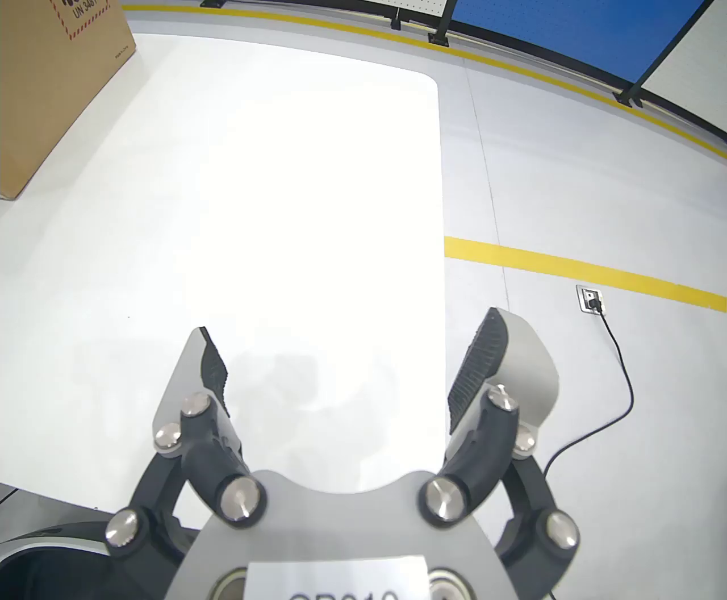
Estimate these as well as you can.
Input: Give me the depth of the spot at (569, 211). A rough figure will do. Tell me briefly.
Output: The distance from the camera to the spot at (569, 211) is 121 cm.
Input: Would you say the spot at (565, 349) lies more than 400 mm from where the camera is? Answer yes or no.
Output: yes
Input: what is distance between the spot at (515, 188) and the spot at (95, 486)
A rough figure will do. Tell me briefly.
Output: distance from the spot at (515, 188) to the spot at (95, 486) is roughly 154 cm
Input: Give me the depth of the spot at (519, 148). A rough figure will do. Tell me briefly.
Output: The distance from the camera to the spot at (519, 148) is 133 cm.
